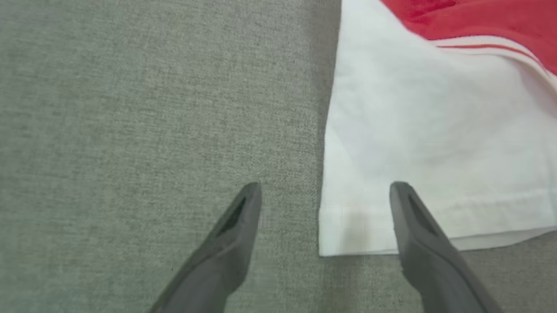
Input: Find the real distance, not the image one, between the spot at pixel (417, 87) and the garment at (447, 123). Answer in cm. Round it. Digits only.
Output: 2
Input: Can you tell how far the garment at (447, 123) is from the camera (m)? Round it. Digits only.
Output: 0.12
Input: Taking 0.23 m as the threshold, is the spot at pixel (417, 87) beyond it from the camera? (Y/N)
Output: N
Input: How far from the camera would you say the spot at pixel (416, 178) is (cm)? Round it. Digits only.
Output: 12
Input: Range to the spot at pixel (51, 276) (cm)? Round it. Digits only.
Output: 9
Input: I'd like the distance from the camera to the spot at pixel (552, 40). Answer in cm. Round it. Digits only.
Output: 14
